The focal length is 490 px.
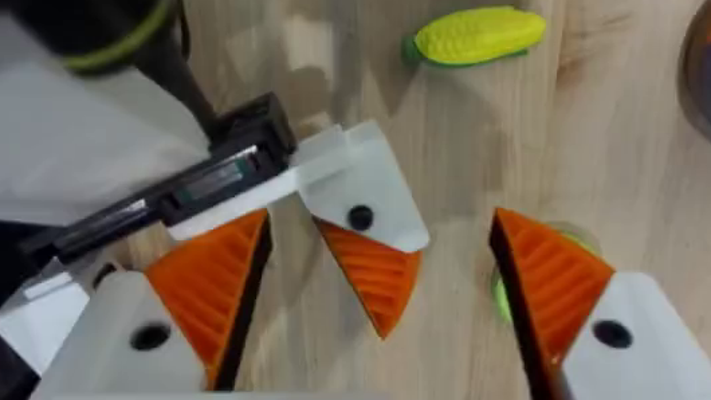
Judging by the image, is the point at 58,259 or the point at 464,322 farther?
the point at 464,322

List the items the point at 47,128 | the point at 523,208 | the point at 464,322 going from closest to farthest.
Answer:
the point at 47,128 < the point at 523,208 < the point at 464,322

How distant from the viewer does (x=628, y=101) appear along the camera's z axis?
0.345 m

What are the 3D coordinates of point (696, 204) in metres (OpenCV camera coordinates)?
(0.265, 0.004, 0.374)

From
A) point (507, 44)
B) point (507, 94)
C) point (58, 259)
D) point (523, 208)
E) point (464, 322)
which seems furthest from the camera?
point (464, 322)

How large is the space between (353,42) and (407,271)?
184 millimetres

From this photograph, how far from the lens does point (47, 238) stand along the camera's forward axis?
0.172 metres

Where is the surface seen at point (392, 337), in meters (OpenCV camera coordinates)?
(0.032, 0.121, 0.428)

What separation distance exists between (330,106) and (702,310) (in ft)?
1.178

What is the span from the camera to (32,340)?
19.9cm

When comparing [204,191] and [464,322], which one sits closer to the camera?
[204,191]

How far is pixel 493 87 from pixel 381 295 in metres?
0.195

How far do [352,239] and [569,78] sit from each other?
0.222m

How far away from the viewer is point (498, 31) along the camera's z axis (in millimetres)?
303

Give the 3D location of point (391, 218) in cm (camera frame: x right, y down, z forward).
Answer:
(1.4, 0.7, 19.6)

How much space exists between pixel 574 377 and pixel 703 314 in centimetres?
40.0

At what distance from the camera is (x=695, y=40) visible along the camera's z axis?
0.316 m

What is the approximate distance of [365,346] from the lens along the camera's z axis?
0.432 meters

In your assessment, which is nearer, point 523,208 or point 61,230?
point 61,230

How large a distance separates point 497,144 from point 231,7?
0.207 m

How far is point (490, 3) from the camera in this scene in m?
0.323

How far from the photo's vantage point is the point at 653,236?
38.5 cm

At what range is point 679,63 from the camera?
0.334 m
